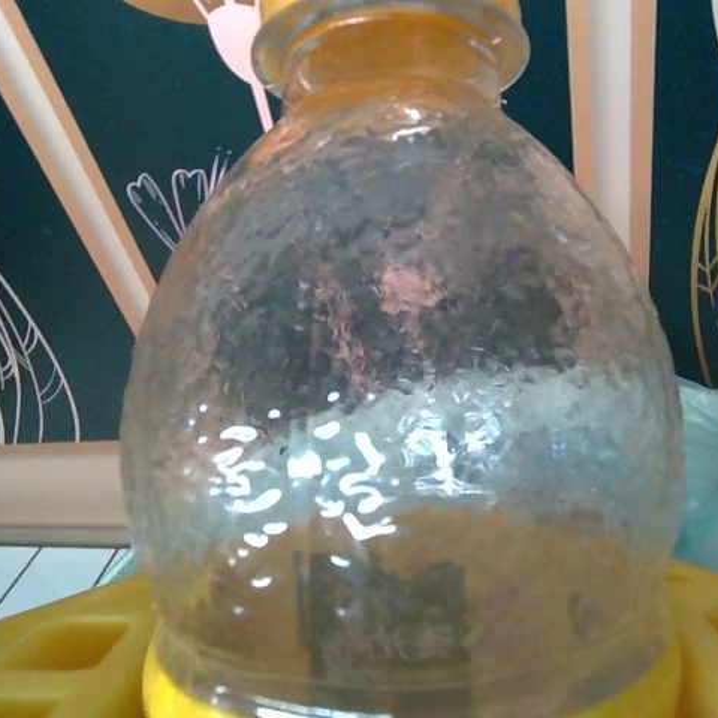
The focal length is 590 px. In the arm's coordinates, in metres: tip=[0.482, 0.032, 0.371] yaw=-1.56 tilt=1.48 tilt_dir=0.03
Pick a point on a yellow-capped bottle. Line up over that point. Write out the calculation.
Yellow-capped bottle: at (404, 479)
Where the gripper would land: (412, 583)
Error right in the image: about 0.006 m
Error up in the image: about -0.015 m (measured parallel to the ground, though from here the point appears above the landing spot)
Image right, in the arm's axes = (cos(yaw), sin(yaw)) = (cos(-1.56), sin(-1.56)) = (0.011, -1.000)
Image up, in the arm's axes = (-sin(yaw), cos(yaw)) = (1.000, 0.011)
Move = error right * image right + error up * image up = 0.006 * (0.011, -1.000) + (-0.015) * (1.000, 0.011) = (-0.015, -0.006) m
New position = tip + move = (0.482, 0.032) + (-0.015, -0.006) = (0.467, 0.026) m
Length of the move = sqrt((-0.015)^2 + (-0.006)^2) = 0.016 m
Lined up before moving (within 0.02 m)? 0.016 < 0.02, so yes
